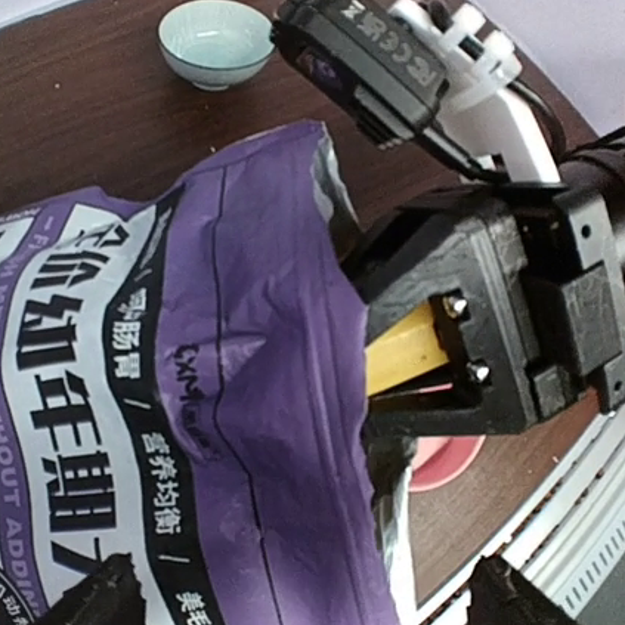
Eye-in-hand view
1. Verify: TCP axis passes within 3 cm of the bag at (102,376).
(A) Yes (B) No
B
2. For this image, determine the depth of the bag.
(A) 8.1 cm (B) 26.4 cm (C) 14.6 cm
C
